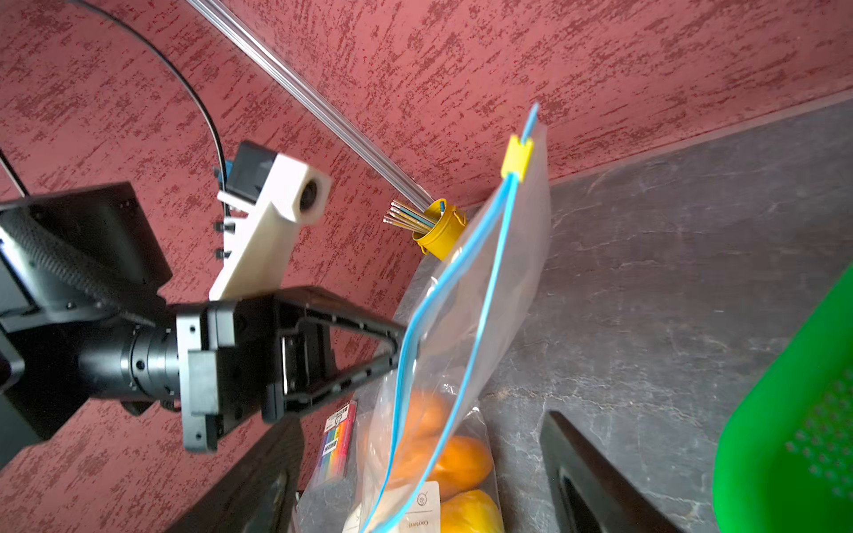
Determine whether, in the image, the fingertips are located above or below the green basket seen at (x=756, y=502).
above

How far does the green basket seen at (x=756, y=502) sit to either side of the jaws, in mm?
158mm right

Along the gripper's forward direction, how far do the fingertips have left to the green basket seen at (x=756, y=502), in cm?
around 1.8cm

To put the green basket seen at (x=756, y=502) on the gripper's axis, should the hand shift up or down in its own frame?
down

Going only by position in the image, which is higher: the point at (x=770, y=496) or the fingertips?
the fingertips

